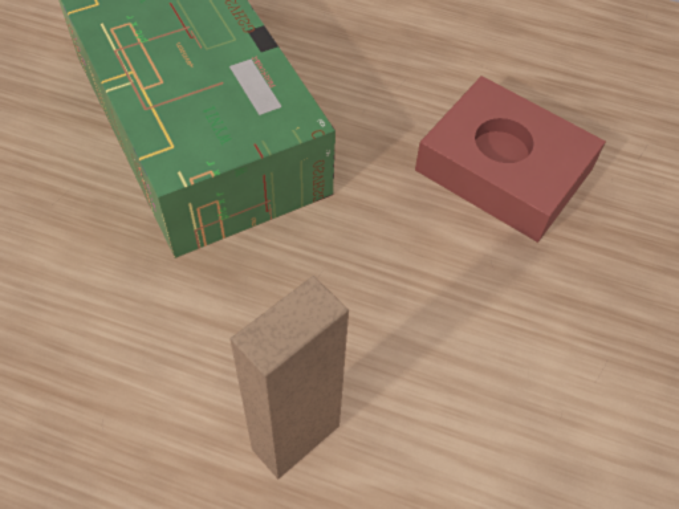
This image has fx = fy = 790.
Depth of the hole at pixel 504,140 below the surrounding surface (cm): 1.4 centimeters
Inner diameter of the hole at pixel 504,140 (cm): 4.0 centimeters
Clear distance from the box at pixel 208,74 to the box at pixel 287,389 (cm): 12.7 centimeters
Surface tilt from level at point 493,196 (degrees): 90°
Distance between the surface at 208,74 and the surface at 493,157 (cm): 20.0 centimeters
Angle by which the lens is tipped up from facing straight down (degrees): 32°
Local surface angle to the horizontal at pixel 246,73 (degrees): 0°
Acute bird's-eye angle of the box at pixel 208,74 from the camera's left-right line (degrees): 62°
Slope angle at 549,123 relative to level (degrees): 0°
